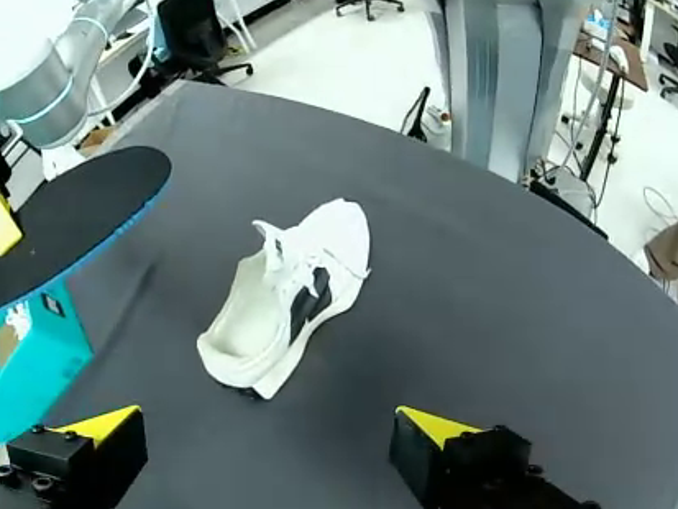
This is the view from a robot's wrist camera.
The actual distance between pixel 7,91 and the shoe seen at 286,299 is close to 399 mm.
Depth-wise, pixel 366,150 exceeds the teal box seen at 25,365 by 242 mm.
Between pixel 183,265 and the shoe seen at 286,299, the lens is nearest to the shoe seen at 286,299.
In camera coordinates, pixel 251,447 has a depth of 366 mm.
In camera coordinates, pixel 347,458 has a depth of 347 mm.
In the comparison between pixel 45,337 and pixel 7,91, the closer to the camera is pixel 7,91.
